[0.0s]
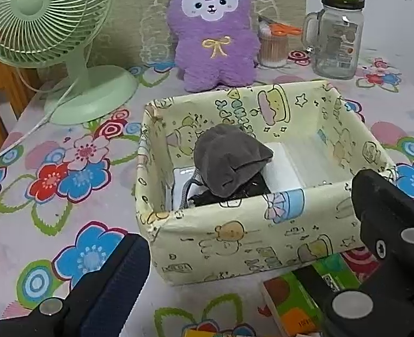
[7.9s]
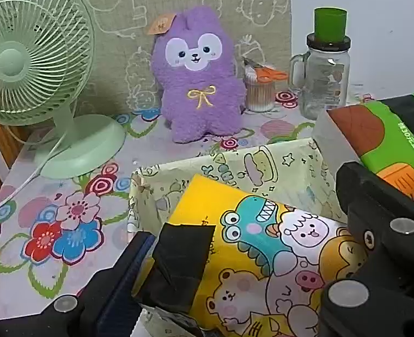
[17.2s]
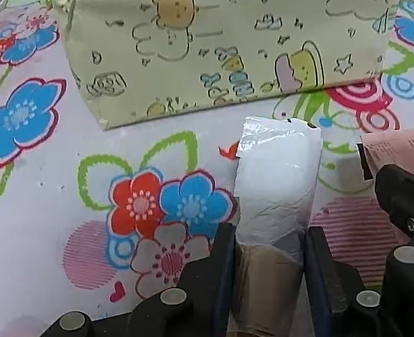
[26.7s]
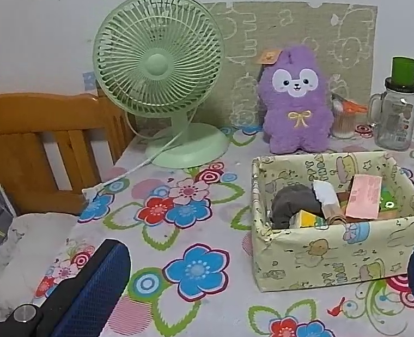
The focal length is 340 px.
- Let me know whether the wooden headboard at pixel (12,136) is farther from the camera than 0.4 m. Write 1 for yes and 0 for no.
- 1
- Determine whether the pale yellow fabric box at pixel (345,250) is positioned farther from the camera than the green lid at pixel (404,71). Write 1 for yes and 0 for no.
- 0
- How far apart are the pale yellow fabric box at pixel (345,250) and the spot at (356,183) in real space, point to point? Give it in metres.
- 0.12 m
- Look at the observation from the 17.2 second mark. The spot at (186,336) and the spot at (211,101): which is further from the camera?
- the spot at (211,101)
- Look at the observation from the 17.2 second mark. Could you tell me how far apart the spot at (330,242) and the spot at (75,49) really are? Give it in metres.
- 0.16 m
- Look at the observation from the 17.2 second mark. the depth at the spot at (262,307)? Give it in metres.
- 0.10 m
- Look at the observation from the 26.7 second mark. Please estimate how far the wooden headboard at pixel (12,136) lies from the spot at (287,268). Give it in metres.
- 0.85 m
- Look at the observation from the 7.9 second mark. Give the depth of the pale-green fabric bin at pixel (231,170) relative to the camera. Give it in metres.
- 0.34 m
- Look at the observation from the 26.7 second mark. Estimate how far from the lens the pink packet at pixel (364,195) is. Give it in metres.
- 0.38 m
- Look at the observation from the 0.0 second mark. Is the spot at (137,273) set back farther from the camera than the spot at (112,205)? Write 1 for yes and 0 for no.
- 0
